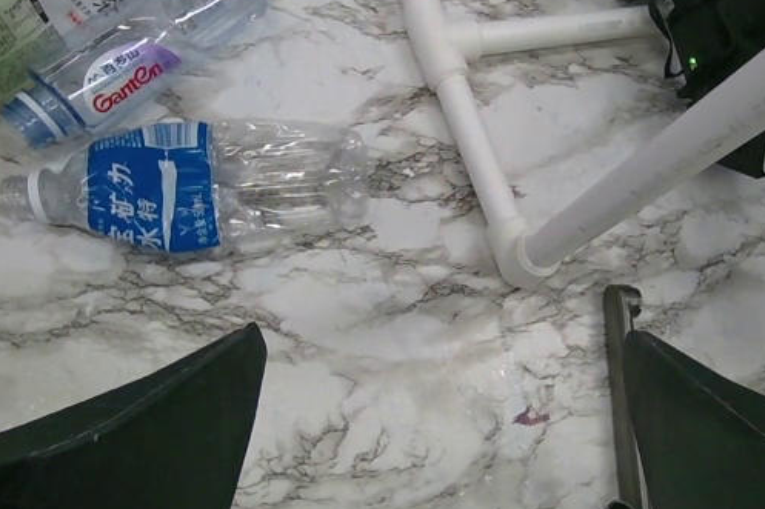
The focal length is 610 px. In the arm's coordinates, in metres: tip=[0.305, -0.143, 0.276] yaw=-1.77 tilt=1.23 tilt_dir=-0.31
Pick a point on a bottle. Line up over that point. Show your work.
Bottle: pixel (123, 56)
Spot straight below the gripper: (337, 428)
Offset right in the picture ≈ -0.147 m
Offset up in the picture ≈ 0.208 m
Picture right, in the arm's axes = (cos(yaw), sin(yaw)) = (cos(-1.77), sin(-1.77)) = (-0.198, -0.980)
Picture up, in the arm's axes = (-sin(yaw), cos(yaw)) = (0.980, -0.198)
Move = offset right × picture right + offset up × picture up = -0.147 × (-0.198, -0.980) + 0.208 × (0.980, -0.198) = (0.233, 0.103) m
Target = tip + move = (0.305, -0.143) + (0.233, 0.103) = (0.538, -0.040) m
Distance to move = √(0.233² + 0.103²) = 0.255 m
Lined up to begin with (within 0.02 m)? 0.255 ≥ 0.02, so no
